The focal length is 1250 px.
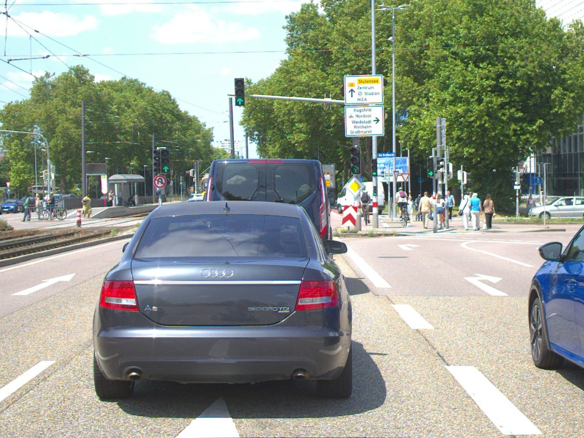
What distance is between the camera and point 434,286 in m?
20.1

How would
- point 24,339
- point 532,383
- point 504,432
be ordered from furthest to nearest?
1. point 24,339
2. point 532,383
3. point 504,432

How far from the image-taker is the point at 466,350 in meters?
12.0

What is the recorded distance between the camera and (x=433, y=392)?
9532 millimetres

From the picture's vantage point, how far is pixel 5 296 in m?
18.5

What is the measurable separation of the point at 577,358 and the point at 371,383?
1.62 meters

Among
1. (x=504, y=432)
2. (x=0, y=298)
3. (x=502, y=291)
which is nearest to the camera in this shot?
(x=504, y=432)

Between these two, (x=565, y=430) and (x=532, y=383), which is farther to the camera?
(x=532, y=383)

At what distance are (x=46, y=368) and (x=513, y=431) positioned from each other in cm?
436

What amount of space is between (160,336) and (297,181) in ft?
40.1

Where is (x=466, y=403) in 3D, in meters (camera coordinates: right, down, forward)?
(1.26, 1.32, 9.06)

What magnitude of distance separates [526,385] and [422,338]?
3097 mm

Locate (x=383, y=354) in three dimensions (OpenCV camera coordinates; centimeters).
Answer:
(86, 126, 1173)

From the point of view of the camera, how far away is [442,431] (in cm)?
802

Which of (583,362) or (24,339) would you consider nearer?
(583,362)

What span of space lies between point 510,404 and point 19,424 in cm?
342

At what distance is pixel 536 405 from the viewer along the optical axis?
28.6 ft

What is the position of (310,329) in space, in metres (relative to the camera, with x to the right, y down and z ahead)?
(0.12, 0.72, 8.21)

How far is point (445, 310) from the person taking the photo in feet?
53.3

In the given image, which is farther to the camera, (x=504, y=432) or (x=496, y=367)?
(x=496, y=367)

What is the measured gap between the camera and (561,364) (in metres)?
10.1

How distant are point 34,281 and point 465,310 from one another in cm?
838

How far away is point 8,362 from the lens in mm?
11021
